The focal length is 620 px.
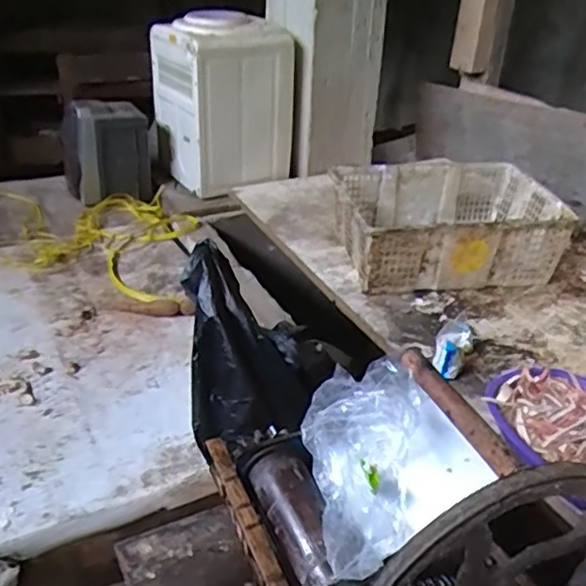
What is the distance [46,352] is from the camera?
3.720 feet

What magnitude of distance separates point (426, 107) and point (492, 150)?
0.311 meters

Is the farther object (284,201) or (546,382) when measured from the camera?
(284,201)

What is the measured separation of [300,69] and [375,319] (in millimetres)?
819

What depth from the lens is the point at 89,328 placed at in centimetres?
122.0

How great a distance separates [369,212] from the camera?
5.093 feet

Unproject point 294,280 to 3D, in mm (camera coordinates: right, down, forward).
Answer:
(4, -37, 1842)

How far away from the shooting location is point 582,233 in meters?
1.652

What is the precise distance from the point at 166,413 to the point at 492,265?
74.2 centimetres

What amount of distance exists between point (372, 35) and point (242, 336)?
1.198 m

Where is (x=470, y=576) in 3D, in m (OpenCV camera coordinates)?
(0.135, 0.215, 0.476)

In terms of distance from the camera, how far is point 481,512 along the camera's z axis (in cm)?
42.5

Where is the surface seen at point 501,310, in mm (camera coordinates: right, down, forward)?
(427, 36, 1289)

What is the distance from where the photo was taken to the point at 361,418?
580mm

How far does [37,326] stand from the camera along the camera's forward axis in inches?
47.42

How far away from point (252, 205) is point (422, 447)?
116.5 cm

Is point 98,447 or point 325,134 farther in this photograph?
point 325,134

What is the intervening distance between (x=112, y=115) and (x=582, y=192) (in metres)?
1.268

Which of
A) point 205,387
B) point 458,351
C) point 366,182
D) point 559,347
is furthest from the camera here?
point 366,182

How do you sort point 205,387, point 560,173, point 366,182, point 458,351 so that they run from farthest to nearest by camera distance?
point 560,173, point 366,182, point 458,351, point 205,387

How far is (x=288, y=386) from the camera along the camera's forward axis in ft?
2.980

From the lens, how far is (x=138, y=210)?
170.0cm

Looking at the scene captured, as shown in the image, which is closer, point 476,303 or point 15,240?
point 476,303
